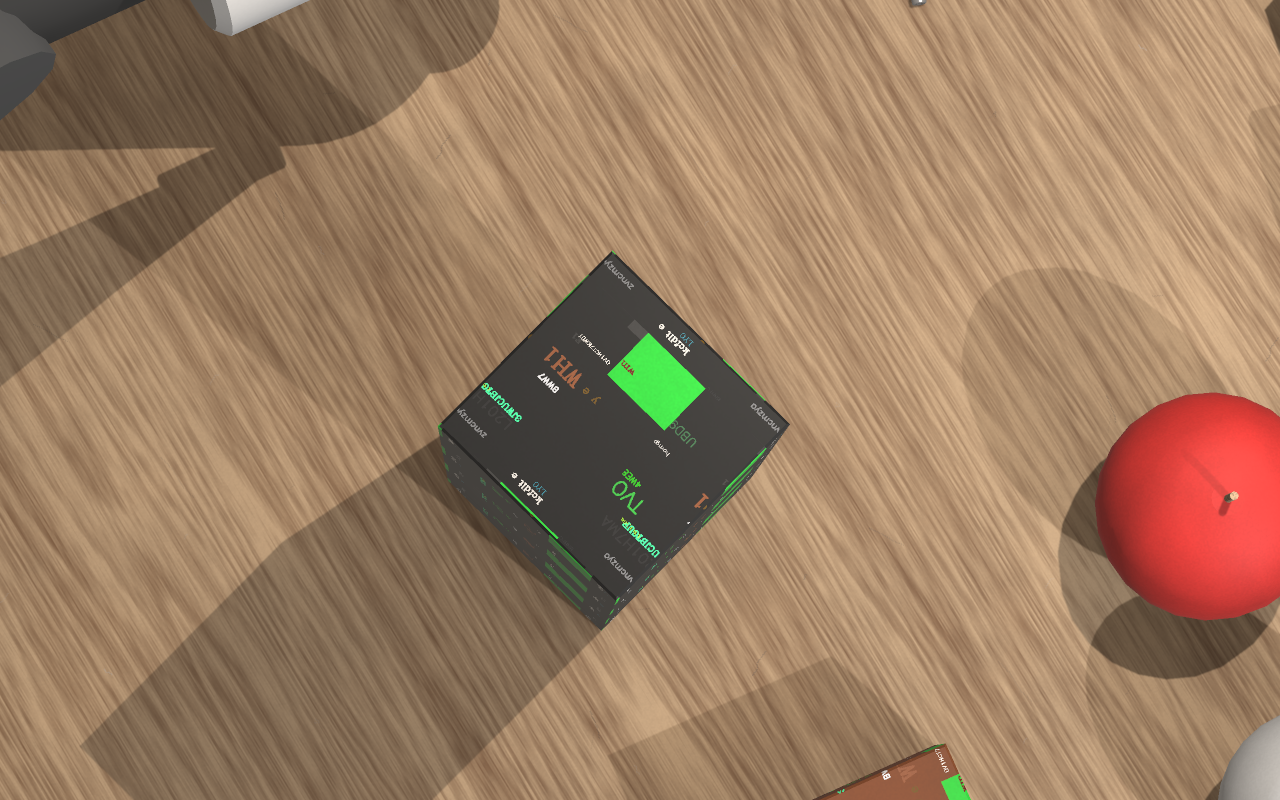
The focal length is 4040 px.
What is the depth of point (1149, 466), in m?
1.224
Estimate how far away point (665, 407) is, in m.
1.094
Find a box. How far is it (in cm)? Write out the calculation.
Position in the image: (607, 440)
Edge pixels: (514, 349), (698, 530)
Span in pixels = √((698 − 514)² + (530 − 349)²) = 258 px
Actual span ≈ 7.0 cm
Depth = focal length × actual span ÷ span in pixels = 4040 × 7.0 ÷ 258 = 109.6 cm
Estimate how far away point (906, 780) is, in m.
1.232
